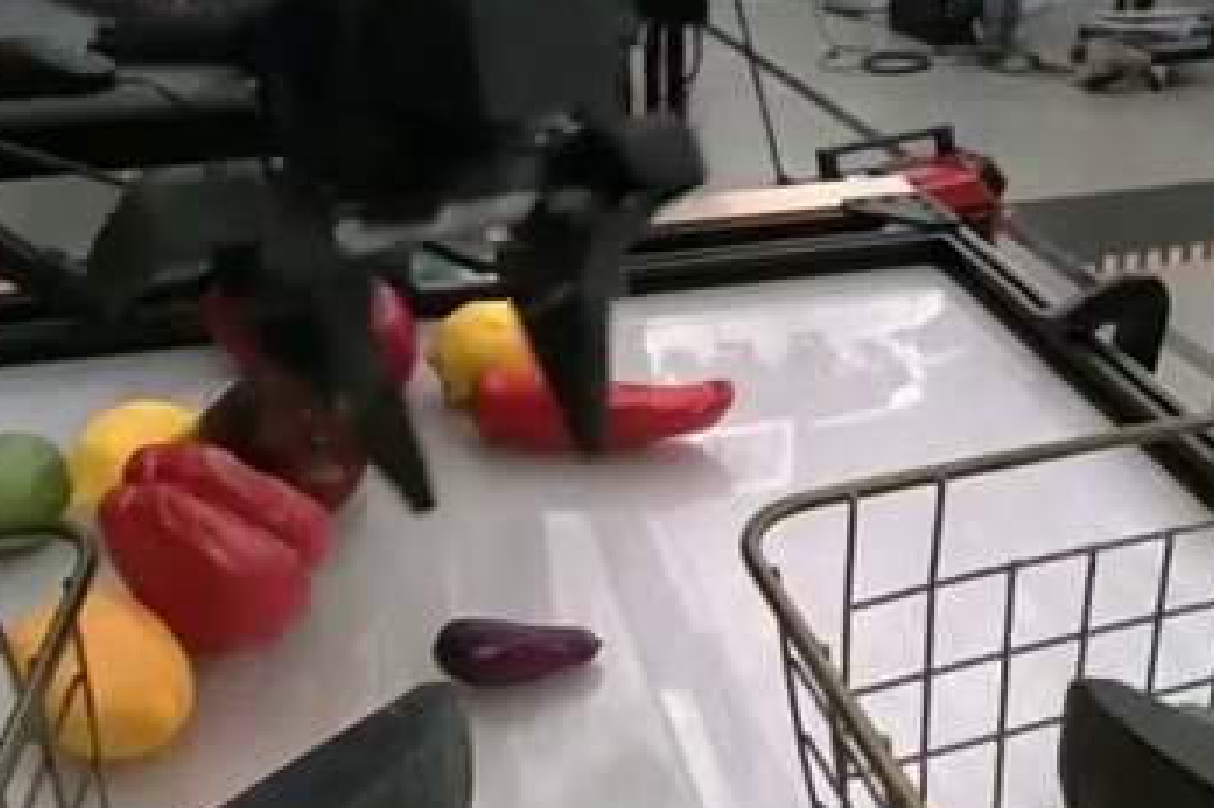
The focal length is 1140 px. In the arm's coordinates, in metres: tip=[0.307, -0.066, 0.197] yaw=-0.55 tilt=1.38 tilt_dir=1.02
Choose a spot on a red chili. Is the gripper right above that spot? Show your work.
Red chili: at (659, 410)
Where the gripper would land: below the image
Gap right in the image ~ -0.016 m
Gap up in the image ~ 0.403 m
Image right, in the arm's axes = (cos(yaw), sin(yaw)) = (cos(-0.55), sin(-0.55)) = (0.853, -0.523)
Image up, in the arm's axes = (-sin(yaw), cos(yaw)) = (0.523, 0.853)
Move = gap right * image right + gap up * image up = -0.016 * (0.853, -0.523) + 0.403 * (0.523, 0.853) = (0.197, 0.352) m
Goal = tip + move = (0.307, -0.066) + (0.197, 0.352) = (0.504, 0.286) m
Length of the move = sqrt(0.197**2 + 0.352**2) = 0.403 m
Lined up (within 0.02 m)? 0.403 >= 0.02, so no
